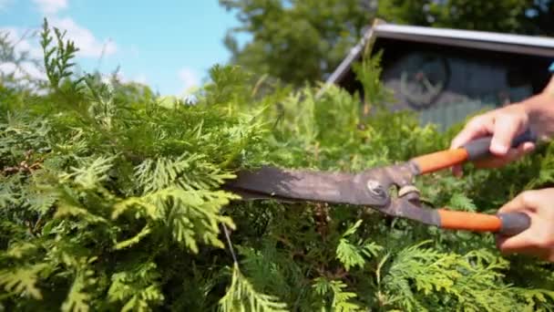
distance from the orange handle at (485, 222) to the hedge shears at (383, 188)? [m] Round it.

0.17 m

